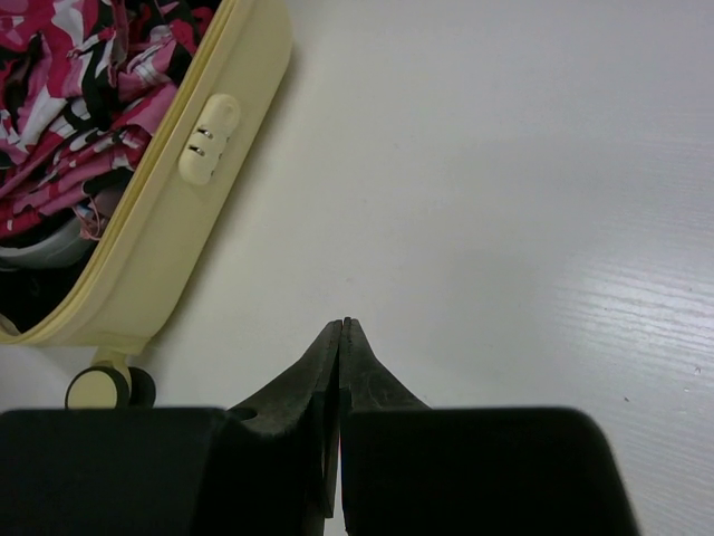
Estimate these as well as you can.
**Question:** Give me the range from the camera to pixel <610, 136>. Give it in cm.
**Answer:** It's about 29.5 cm away.

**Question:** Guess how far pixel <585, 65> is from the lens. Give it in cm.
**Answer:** Depth: 31.9 cm.

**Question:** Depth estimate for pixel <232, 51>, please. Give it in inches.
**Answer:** Maybe 14.5 in.

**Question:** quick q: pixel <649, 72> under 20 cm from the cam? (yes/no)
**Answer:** no

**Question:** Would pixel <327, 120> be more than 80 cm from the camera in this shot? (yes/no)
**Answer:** no

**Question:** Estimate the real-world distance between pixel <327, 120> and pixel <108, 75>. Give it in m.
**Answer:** About 0.195 m, straight-line.

